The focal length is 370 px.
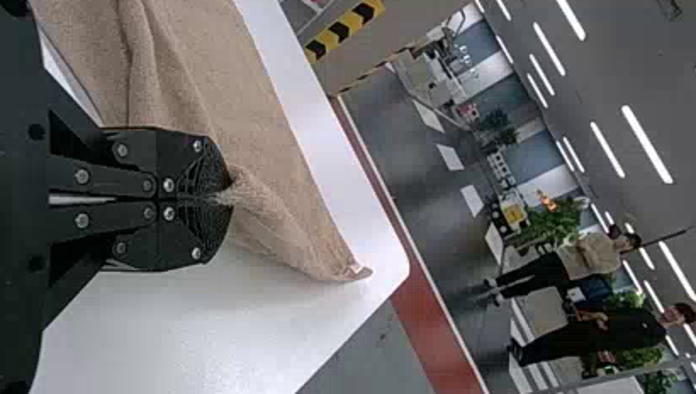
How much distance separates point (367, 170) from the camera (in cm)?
306.4

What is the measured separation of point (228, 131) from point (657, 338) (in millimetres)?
4719

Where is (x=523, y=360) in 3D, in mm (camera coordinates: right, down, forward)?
(2027, 1893, 4175)

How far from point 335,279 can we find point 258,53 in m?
0.305

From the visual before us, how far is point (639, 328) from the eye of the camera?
3579 millimetres

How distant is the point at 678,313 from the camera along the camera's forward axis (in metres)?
3.620

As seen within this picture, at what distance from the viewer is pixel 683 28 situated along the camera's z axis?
10.076 ft

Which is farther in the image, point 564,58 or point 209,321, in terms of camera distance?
point 564,58

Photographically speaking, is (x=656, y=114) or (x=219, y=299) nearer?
(x=219, y=299)

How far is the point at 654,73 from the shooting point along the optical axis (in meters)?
3.915

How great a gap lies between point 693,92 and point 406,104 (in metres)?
3.541

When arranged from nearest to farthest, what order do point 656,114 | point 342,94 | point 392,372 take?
point 392,372 → point 342,94 → point 656,114

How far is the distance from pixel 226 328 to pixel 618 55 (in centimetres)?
584.8

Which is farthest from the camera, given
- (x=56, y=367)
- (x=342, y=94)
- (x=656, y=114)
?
(x=656, y=114)

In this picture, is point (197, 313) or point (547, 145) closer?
point (197, 313)

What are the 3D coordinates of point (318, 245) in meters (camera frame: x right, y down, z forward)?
(-0.033, 0.054, 0.410)

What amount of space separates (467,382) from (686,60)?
135.96 inches

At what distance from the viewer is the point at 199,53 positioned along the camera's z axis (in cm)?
38.2

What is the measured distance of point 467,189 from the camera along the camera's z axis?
7.252 meters

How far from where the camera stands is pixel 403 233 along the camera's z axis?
3.101 m

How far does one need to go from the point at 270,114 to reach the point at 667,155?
600.5 cm

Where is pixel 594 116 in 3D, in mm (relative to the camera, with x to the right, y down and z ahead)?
(4729, -1545, 6888)

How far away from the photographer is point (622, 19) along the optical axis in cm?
398.6
